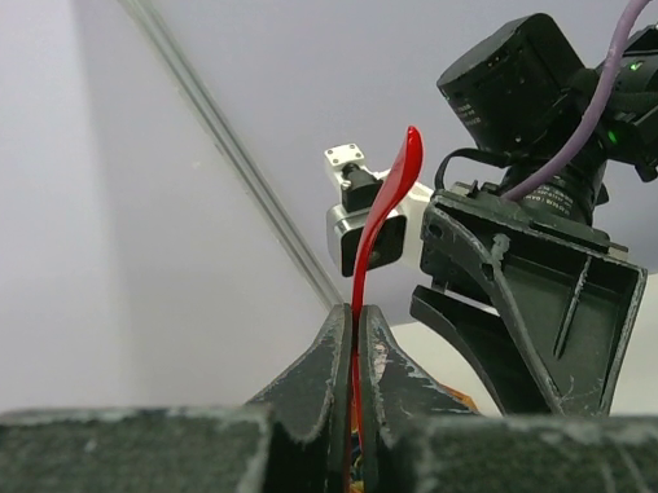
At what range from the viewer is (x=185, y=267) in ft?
2.692

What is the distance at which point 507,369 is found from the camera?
0.246m

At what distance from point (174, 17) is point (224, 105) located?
0.532ft

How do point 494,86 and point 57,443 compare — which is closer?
point 57,443

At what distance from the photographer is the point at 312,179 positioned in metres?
0.931

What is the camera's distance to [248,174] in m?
0.962

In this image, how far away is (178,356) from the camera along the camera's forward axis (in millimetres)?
769

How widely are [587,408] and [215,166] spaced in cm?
82.5

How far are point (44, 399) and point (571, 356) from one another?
0.624 metres

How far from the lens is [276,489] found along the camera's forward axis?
0.036 m

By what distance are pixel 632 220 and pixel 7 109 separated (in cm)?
88.2

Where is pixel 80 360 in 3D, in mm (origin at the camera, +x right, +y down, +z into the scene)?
(-316, 146, 664)

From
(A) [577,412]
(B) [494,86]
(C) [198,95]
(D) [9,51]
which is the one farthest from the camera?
(C) [198,95]

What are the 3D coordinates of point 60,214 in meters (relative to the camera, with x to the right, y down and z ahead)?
(-0.357, -0.043, 0.694)

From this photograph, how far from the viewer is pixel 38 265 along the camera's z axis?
65.7cm

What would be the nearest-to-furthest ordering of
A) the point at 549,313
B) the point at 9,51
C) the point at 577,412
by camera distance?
1. the point at 577,412
2. the point at 549,313
3. the point at 9,51

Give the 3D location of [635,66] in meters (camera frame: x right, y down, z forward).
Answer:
(0.179, -0.106, 0.282)

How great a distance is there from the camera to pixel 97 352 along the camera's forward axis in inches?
26.85

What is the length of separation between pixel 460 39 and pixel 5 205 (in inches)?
24.95

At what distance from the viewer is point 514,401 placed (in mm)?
234

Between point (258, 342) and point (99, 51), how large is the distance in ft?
1.748

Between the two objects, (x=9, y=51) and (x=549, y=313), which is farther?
(x=9, y=51)

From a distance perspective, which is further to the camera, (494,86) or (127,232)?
(127,232)
